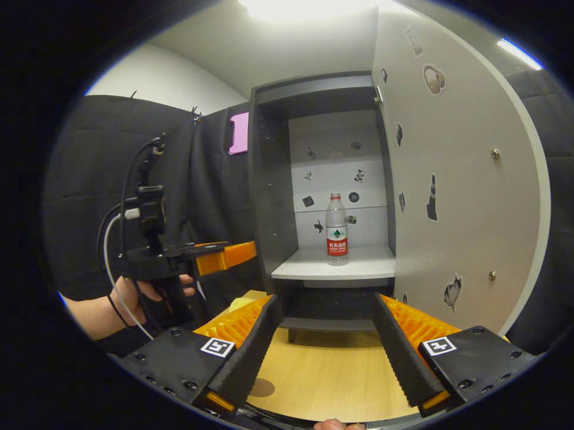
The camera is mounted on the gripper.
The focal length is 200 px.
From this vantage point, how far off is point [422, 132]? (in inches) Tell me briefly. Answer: The estimated depth of point [422, 132] from the camera is 6.7 inches.
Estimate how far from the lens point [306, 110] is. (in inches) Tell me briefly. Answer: The z-distance from the camera to point [306, 110] is 22.0 inches.
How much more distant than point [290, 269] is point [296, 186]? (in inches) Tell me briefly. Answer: Taking point [290, 269] as the reference, point [296, 186] is farther away by 7.4 inches.
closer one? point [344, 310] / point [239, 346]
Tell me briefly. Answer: Checking point [344, 310] against point [239, 346], the one with less depth is point [239, 346].
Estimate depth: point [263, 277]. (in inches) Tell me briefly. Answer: Relative to the camera, point [263, 277] sits at a depth of 18.5 inches.
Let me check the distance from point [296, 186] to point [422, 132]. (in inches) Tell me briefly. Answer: As the crow flies, point [296, 186] to point [422, 132] is 20.0 inches.
